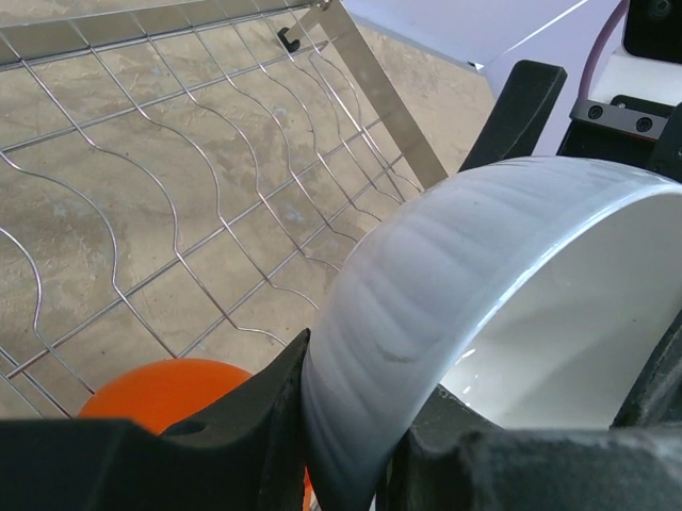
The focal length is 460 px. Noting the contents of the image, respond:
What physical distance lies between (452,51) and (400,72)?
228 millimetres

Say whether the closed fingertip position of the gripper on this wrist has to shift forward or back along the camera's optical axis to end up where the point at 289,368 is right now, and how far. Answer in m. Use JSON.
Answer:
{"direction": "back", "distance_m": 0.039}

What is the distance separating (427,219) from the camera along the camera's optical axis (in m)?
0.095

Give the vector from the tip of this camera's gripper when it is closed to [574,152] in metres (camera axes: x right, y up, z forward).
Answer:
(0.102, 0.073, 0.049)

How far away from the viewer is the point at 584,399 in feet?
0.498

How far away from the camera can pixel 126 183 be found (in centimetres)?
30.0

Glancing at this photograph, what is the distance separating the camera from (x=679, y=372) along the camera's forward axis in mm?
111

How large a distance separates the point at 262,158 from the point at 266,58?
110mm

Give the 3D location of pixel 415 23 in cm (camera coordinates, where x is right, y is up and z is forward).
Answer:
(10.9, 33.9, 66.3)

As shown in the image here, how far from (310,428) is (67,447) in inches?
2.73

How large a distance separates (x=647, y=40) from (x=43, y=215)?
30.8cm

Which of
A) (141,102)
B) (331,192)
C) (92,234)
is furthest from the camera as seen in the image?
(331,192)

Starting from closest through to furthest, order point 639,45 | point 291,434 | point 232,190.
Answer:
1. point 291,434
2. point 639,45
3. point 232,190

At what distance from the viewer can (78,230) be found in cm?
27.2

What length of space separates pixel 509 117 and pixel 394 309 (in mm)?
131

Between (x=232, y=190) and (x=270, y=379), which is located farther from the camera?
(x=232, y=190)

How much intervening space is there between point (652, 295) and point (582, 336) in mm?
27

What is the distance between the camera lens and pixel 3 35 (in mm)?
221

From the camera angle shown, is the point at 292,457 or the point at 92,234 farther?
the point at 92,234

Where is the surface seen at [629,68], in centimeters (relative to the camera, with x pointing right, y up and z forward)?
(12.4, 8.1, 18.8)

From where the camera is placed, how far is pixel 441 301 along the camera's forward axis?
8.1cm

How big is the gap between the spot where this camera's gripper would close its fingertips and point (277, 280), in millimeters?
218

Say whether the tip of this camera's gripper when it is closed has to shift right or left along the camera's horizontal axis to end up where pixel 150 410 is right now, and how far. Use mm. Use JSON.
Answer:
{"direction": "left", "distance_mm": 70}

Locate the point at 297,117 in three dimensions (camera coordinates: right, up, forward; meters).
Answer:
(-0.039, 0.129, 0.435)

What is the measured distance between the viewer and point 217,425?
77mm

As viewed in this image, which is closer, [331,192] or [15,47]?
[15,47]

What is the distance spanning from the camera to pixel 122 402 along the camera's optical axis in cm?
17.2
